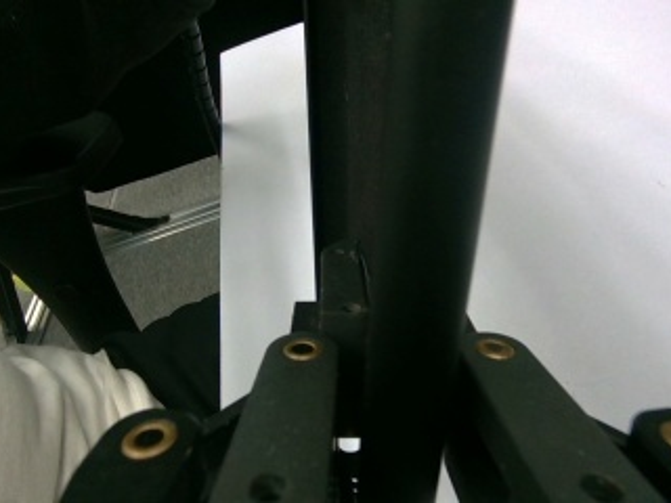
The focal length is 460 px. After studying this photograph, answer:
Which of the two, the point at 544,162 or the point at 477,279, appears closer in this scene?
the point at 477,279

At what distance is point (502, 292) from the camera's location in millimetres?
175

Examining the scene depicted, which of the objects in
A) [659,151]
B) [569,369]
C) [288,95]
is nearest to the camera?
[569,369]

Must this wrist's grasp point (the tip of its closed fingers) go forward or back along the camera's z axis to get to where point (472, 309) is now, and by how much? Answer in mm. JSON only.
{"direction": "forward", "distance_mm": 62}

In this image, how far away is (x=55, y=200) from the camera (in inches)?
12.68

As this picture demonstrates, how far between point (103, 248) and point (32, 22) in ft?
4.411

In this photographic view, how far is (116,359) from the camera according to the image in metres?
0.305

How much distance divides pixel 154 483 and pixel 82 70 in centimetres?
22.5

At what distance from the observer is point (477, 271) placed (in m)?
0.186

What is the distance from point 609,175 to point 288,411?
0.651ft

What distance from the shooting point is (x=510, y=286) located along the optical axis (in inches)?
6.94

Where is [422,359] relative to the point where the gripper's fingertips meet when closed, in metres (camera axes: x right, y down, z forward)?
(0.003, 0.008, -0.052)

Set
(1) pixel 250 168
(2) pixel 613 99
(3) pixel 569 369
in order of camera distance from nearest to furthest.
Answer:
(3) pixel 569 369 < (2) pixel 613 99 < (1) pixel 250 168

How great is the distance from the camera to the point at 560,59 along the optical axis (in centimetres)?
27.5

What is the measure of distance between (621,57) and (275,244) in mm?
224

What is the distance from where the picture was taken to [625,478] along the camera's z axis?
0.049 m

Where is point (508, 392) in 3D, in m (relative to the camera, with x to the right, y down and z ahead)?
(0.024, 0.020, 0.064)

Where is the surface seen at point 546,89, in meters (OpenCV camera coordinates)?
(0.120, -0.092, 0.258)

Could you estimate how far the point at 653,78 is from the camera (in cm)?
23.8

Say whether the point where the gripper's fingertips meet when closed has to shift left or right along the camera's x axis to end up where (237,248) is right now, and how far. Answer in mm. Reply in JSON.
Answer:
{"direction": "left", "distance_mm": 59}

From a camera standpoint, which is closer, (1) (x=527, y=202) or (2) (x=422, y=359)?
(2) (x=422, y=359)

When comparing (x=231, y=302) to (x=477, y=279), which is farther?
(x=231, y=302)

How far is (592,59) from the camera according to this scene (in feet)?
0.871

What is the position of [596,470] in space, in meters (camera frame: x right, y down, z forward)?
(0.029, 0.024, 0.050)

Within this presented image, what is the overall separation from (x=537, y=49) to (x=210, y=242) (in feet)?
3.635

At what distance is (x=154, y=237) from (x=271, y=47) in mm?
1077

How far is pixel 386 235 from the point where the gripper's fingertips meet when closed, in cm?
5.8
